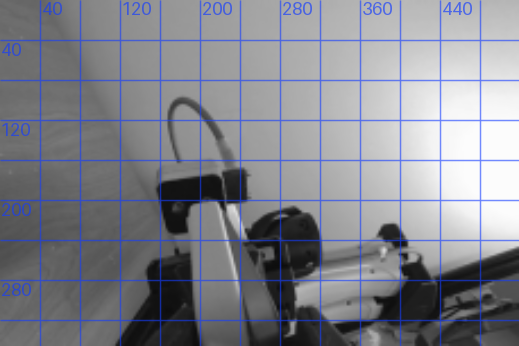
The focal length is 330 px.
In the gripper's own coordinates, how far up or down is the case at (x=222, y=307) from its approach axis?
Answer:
0.7 in up.
